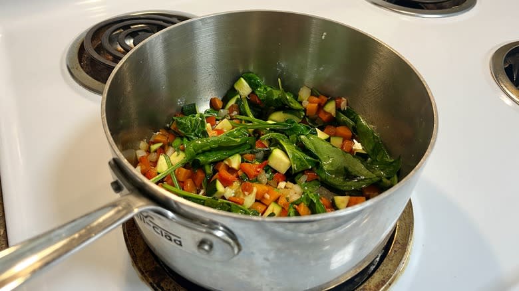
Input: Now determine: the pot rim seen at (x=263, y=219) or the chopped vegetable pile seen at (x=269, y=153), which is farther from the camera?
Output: the chopped vegetable pile
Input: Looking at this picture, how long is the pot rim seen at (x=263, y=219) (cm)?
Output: about 17.1 centimeters
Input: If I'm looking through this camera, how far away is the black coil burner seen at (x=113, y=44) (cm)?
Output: about 50.8 centimeters
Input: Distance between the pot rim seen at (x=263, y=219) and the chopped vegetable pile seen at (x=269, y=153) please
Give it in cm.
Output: about 16.0 centimeters
